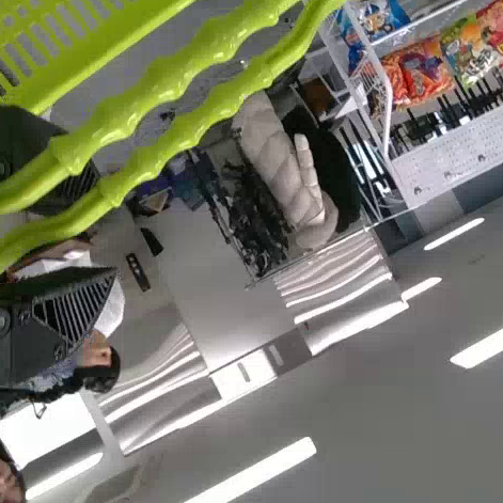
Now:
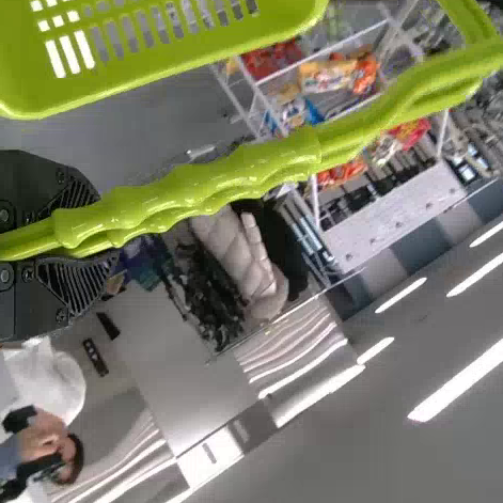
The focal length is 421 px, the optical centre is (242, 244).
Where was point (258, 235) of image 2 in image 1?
[311, 159]
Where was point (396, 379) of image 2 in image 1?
[440, 321]
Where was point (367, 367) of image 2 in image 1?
[411, 305]
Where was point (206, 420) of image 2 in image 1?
[242, 340]
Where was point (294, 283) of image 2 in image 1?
[345, 213]
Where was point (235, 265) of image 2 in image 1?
[283, 190]
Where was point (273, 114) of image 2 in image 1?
[349, 12]
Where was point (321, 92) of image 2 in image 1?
out of view
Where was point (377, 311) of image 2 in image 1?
[426, 248]
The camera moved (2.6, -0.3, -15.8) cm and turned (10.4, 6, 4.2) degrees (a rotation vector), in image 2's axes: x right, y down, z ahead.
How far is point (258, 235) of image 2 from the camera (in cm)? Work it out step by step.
Same point in image 1: (311, 159)
Lens distortion: small
Without the rotation = (311, 159) rotated by (-10.4, -6, -4.2) degrees = (262, 234)
Disparity in x = 262 − 258 = 4 px, too small to triangulate
Depth ≈ 352.2 cm
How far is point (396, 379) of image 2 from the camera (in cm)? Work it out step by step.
Same point in image 1: (440, 321)
Lens distortion: small
Without the rotation = (440, 321) rotated by (-10.4, -6, -4.2) degrees = (404, 385)
Disparity in x = 404 − 396 = 8 px, too small to triangulate
Depth ≈ 417.2 cm
